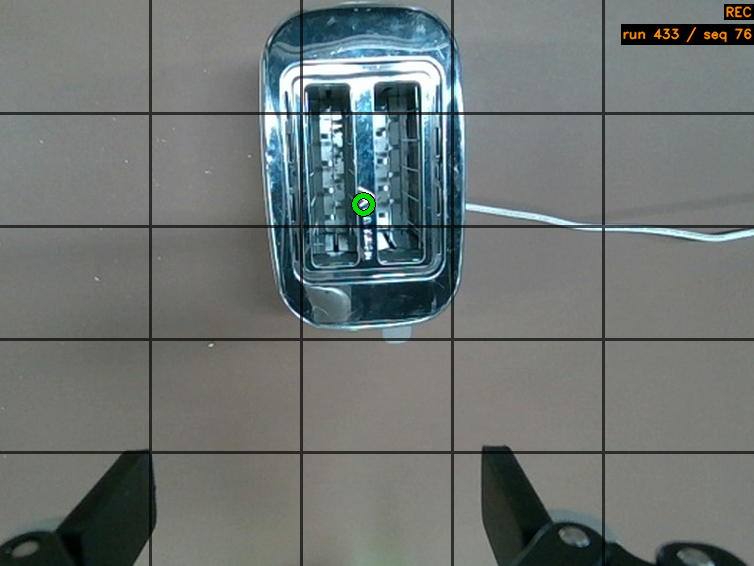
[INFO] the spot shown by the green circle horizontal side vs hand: Right.
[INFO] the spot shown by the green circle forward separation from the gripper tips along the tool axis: 27.4cm.
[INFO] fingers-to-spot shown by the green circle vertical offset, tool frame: Up by 6.8cm.
